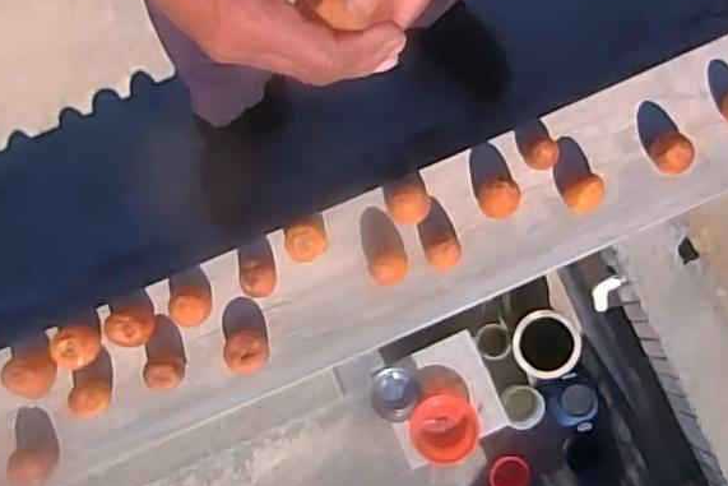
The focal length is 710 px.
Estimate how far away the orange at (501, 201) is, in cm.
91.3
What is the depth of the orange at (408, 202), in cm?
90.5
